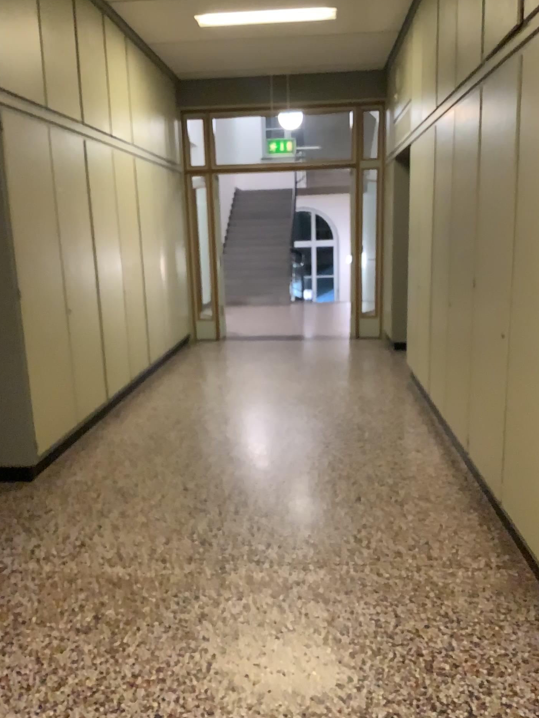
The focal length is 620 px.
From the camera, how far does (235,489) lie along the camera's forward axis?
357cm

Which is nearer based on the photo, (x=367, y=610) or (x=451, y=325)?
(x=367, y=610)

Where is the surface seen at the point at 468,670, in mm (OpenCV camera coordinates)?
(670, 1046, 2101)

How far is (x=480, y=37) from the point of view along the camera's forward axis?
10.4 feet

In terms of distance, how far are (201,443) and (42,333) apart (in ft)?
4.26

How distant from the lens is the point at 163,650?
223cm

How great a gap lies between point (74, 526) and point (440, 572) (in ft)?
5.88

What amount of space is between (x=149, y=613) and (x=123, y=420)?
8.42 ft

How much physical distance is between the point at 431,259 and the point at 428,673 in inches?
123

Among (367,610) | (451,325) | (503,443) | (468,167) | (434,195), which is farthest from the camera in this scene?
(434,195)

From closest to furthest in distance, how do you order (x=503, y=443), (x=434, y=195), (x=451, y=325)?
(x=503, y=443)
(x=451, y=325)
(x=434, y=195)

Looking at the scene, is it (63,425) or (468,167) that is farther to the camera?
(63,425)

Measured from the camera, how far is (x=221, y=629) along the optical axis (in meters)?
2.33

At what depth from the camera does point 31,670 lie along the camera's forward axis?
2.16 m

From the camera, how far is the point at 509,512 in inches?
114

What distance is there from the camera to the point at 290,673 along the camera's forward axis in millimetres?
2114

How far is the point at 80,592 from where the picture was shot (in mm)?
2592

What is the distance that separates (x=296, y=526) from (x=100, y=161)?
328 centimetres

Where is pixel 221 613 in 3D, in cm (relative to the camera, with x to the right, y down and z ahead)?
(-19, 99, 243)

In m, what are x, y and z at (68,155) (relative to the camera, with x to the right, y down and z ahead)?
(-1.39, -1.41, 4.25)

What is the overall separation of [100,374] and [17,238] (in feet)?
5.11

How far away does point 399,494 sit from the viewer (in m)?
3.42

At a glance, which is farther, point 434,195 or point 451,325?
point 434,195
